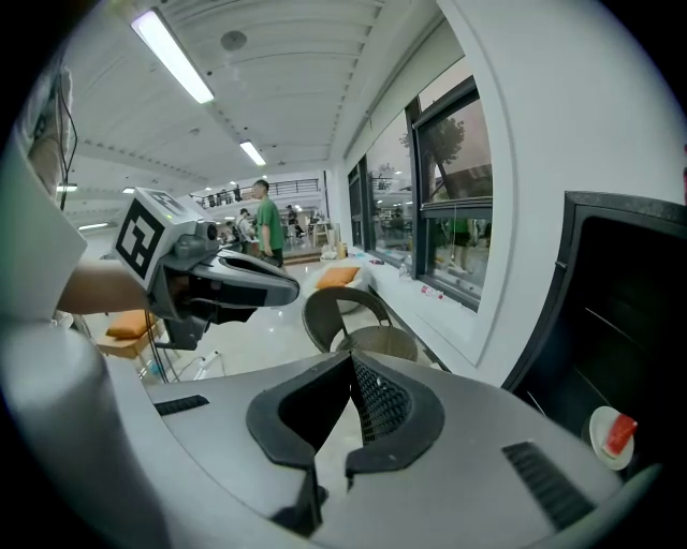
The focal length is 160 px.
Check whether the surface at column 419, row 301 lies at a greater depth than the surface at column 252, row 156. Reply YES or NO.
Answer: NO
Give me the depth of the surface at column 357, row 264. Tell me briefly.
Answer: The distance between the lens and the surface at column 357, row 264 is 6.7 ft.
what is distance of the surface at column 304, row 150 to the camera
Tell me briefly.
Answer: In camera coordinates, the surface at column 304, row 150 has a depth of 9.6 ft.
